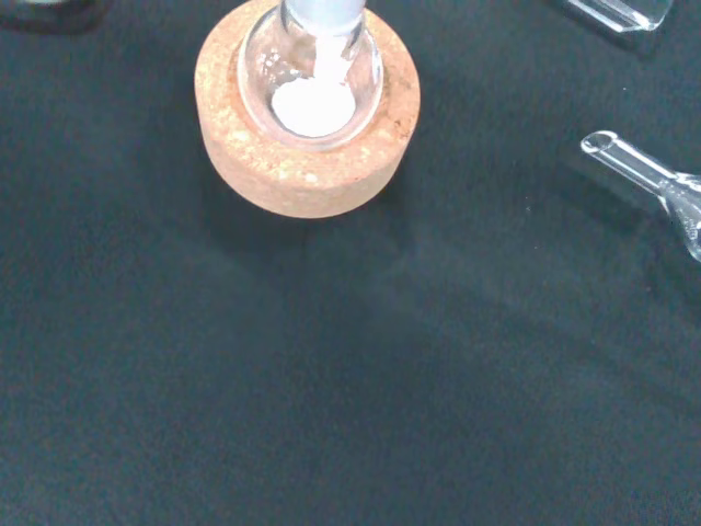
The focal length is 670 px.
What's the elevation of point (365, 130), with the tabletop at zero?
Its height is 2.9 cm.
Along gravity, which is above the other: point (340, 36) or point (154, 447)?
Point (340, 36) is higher.
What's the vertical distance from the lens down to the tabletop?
The camera is at 23.1 cm.
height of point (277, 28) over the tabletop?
It's 5.2 cm up.
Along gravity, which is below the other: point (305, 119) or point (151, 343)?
Point (151, 343) is lower.
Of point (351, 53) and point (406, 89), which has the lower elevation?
It's point (406, 89).
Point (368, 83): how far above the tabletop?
Its height is 3.4 cm.
